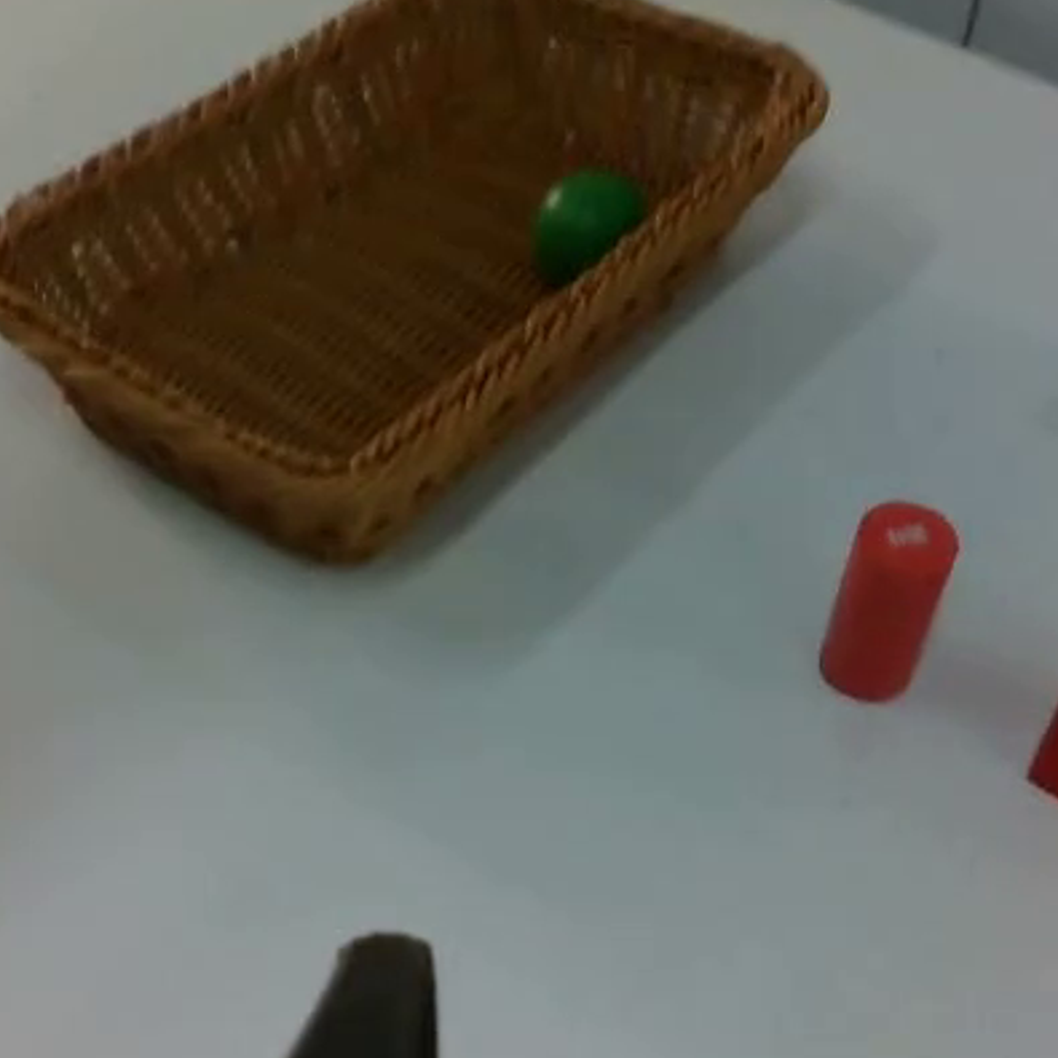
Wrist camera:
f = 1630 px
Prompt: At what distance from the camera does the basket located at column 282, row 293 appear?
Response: Depth: 62.9 centimeters.

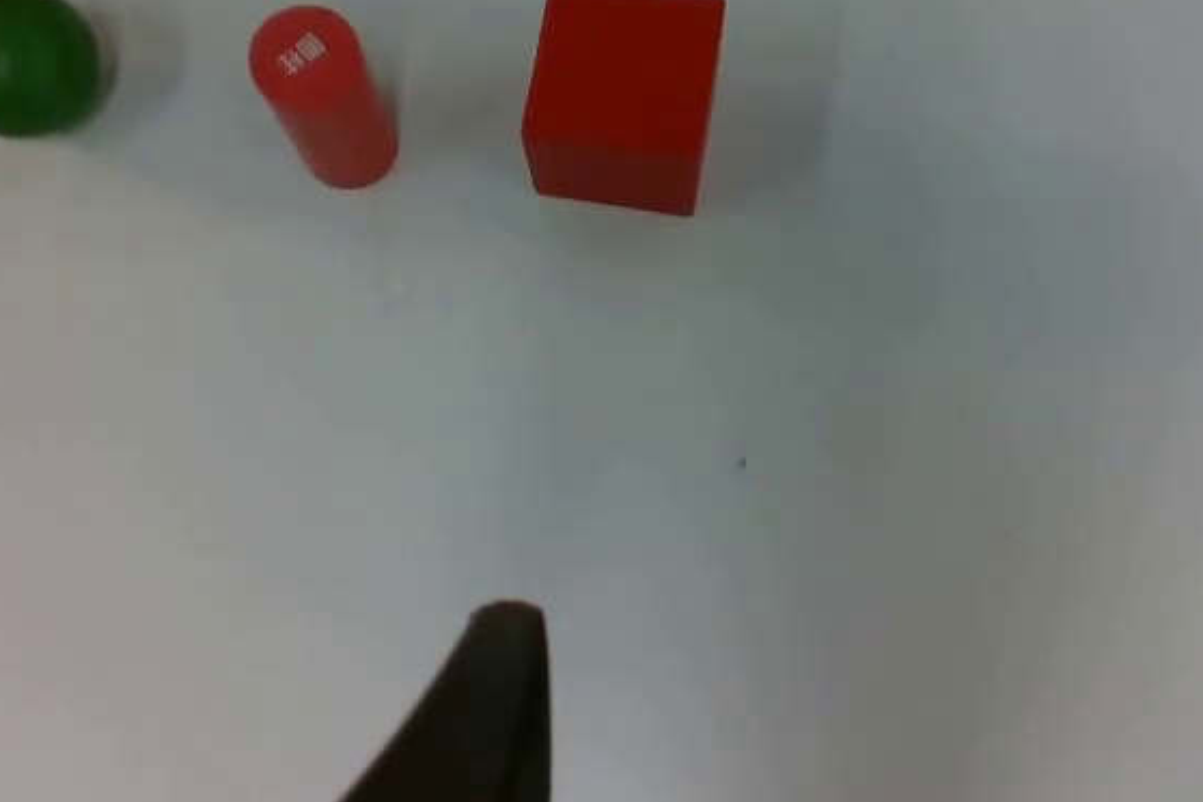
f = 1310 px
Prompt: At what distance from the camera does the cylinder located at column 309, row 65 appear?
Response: Depth: 33.7 centimeters.

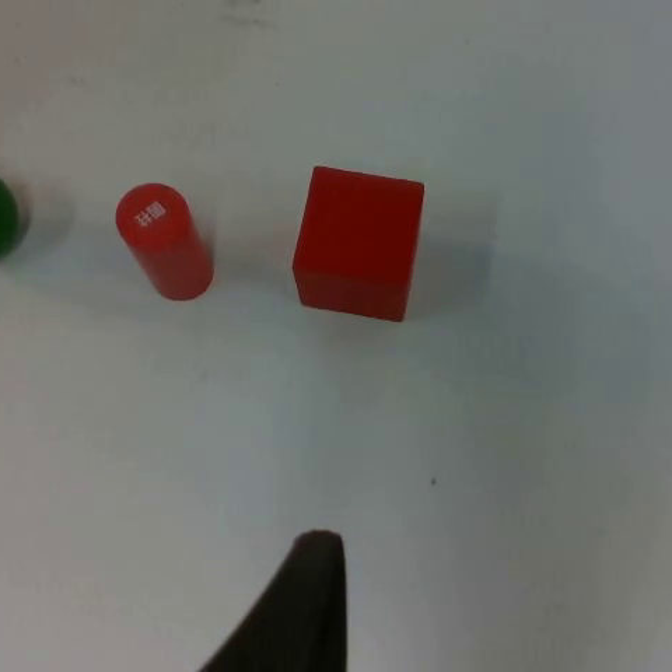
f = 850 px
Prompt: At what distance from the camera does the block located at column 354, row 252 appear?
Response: Depth: 34.6 centimeters.

